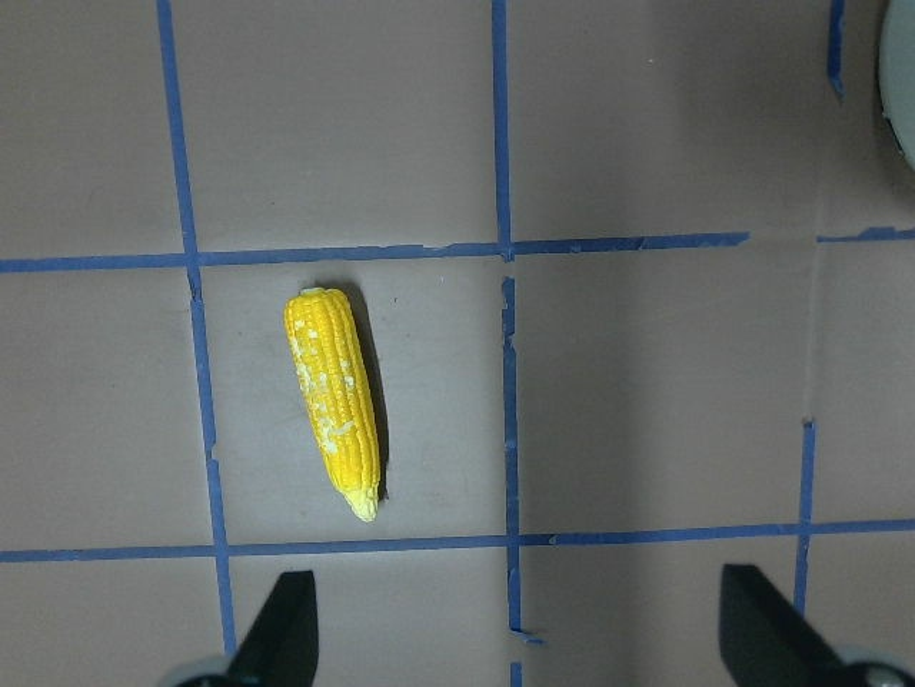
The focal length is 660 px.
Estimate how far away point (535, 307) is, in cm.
50.9
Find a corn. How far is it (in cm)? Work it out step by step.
Position in the image: (319, 315)
Opposite edges: (311, 290), (366, 521)
Span in pixels = sqrt((366 - 311)**2 + (521 - 290)**2) = 237 px
Actual span ~ 18.2 cm
Distance = focal length * actual span / span in pixels = 660 * 18.2 / 237 = 50.7 cm
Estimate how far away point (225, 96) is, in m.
0.479
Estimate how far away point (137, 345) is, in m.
0.512
